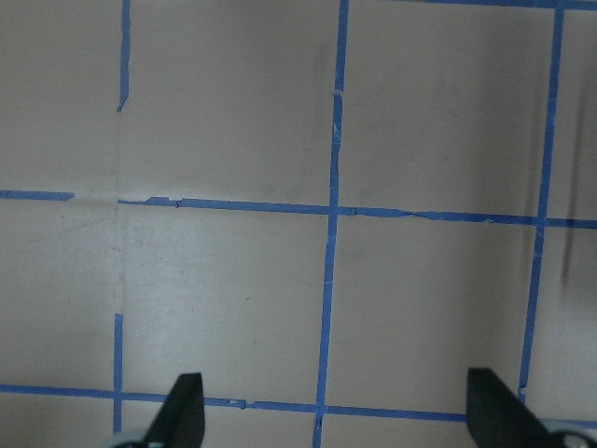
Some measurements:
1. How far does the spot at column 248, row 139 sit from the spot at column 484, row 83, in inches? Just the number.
10.7
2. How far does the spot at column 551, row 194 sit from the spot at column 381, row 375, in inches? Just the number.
11.3
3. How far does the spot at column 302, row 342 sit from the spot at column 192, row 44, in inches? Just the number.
14.3
